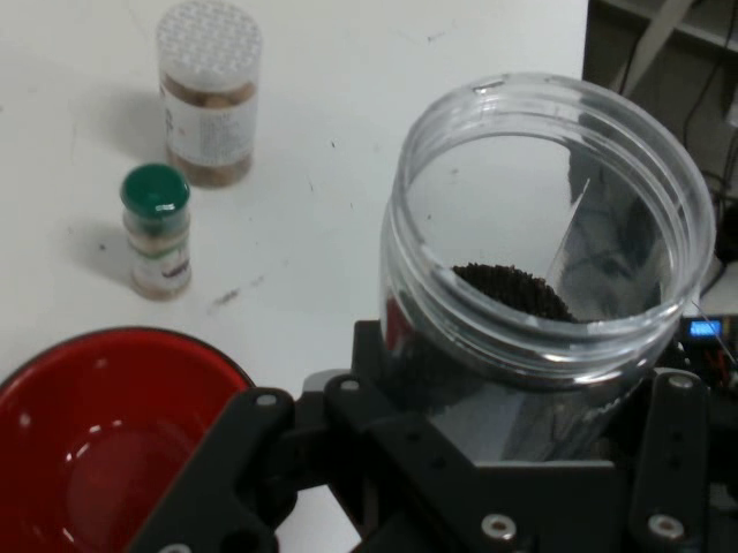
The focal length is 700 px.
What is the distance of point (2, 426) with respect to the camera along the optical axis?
0.359 m

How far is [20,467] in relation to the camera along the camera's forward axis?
1.215 feet

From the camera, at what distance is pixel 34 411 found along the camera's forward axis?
37.5 centimetres

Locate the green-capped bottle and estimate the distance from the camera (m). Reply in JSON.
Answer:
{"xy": [156, 232], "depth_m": 0.396}

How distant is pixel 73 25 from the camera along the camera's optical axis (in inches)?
22.26

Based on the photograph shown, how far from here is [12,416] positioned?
36.4 cm

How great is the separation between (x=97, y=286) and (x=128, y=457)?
0.399 ft

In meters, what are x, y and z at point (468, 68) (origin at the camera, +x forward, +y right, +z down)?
(0.634, 0.089, -0.188)

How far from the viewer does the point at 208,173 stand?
1.633ft

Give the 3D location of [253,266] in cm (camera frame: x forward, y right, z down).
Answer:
(49.4, -8.3, -0.6)

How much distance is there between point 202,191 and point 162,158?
0.041m

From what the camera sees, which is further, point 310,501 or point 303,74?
point 303,74

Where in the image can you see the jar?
(542,288)

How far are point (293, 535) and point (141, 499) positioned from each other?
0.090 meters

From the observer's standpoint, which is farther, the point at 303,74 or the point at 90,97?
the point at 303,74

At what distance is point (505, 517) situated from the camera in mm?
96

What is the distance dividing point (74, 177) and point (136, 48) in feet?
0.441

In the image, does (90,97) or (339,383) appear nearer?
(339,383)

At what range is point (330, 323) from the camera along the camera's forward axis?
48.5 cm
